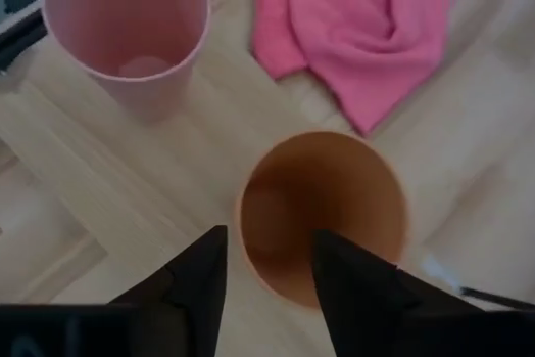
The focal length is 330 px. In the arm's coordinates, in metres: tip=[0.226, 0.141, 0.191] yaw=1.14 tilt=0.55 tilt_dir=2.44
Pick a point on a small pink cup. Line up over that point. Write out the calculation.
Small pink cup: at (132, 40)
Where the gripper would land: (219, 246)
Offset right in the image ≈ -0.073 m
Offset up in the image ≈ 0.149 m
Image right, in the arm's axes = (cos(yaw), sin(yaw)) = (cos(1.14), sin(1.14)) = (0.418, 0.909)
Image up, in the arm's axes = (-sin(yaw), cos(yaw)) = (-0.909, 0.418)
Move = offset right × image right + offset up × image up = -0.073 × (0.418, 0.909) + 0.149 × (-0.909, 0.418) = (-0.166, -0.004) m
New position = tip + move = (0.226, 0.141) + (-0.166, -0.004) = (0.060, 0.137) m
Length of the move = √((-0.166)² + (-0.004)²) = 0.166 m
Lined up already (within 0.02 m)? 0.166 ≥ 0.02, so no
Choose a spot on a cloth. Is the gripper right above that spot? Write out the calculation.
Cloth: at (368, 42)
Where the gripper would land: (219, 246)
Offset right in the image ≈ 0.146 m
Offset up in the image ≈ 0.202 m
Image right, in the arm's axes = (cos(yaw), sin(yaw)) = (cos(1.14), sin(1.14)) = (0.418, 0.909)
Image up, in the arm's axes = (-sin(yaw), cos(yaw)) = (-0.909, 0.418)
Move = offset right × image right + offset up × image up = 0.146 × (0.418, 0.909) + 0.202 × (-0.909, 0.418) = (-0.123, 0.217) m
New position = tip + move = (0.226, 0.141) + (-0.123, 0.217) = (0.103, 0.358) m
Length of the move = √((-0.123)² + 0.217²) = 0.249 m
Lined up (within 0.02 m)? 0.249 ≥ 0.02, so no
